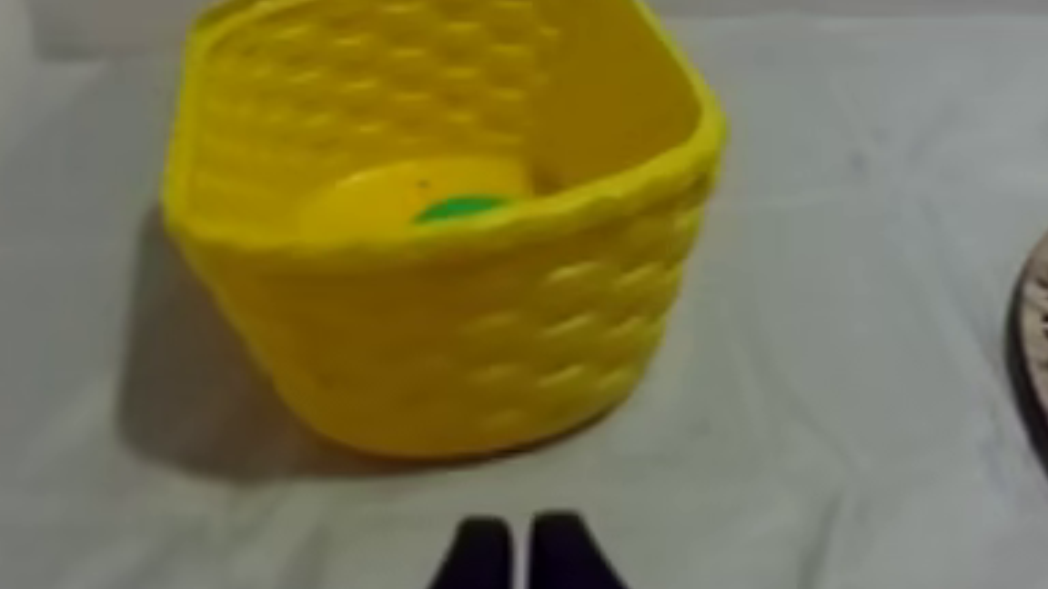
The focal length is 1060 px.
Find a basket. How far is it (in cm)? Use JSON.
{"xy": [448, 268], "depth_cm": 31.2}
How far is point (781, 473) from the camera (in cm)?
37.2
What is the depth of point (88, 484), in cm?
39.0
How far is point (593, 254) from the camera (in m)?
0.326
